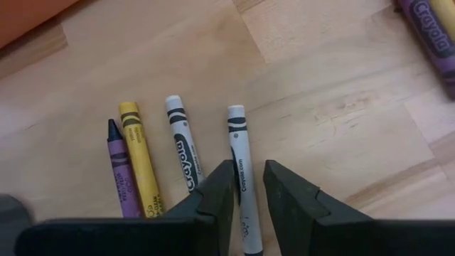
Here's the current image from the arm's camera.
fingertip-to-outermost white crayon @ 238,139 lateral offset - 0.2 in to the left.
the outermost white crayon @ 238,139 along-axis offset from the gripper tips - 0.2 in.
